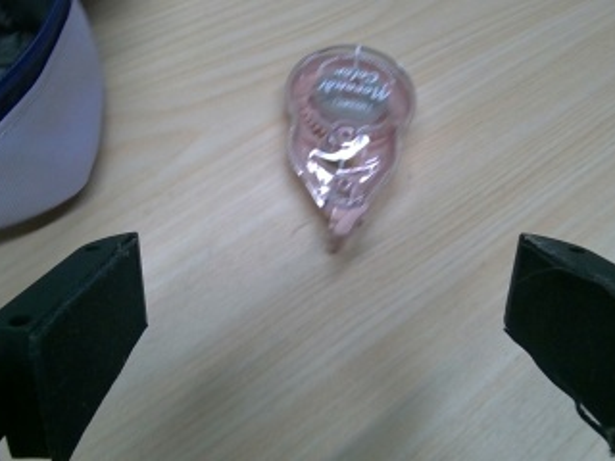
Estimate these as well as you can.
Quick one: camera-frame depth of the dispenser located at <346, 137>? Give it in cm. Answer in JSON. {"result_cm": 15.6}
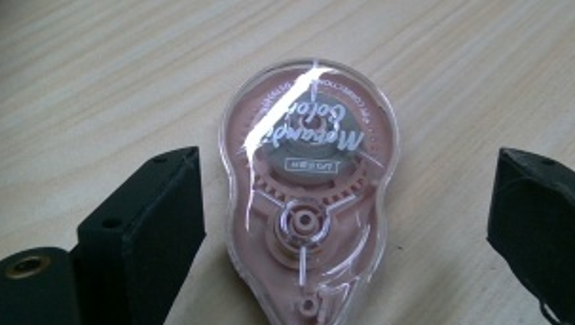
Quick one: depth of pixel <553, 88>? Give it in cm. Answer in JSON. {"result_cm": 14.1}
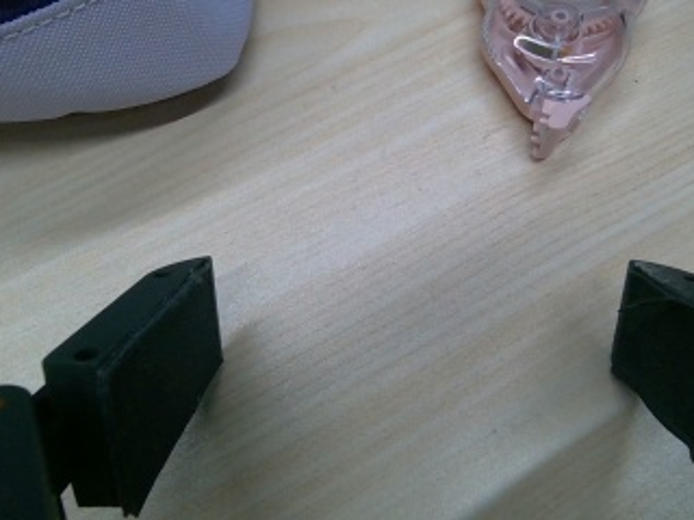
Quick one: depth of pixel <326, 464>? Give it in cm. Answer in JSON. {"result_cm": 9.2}
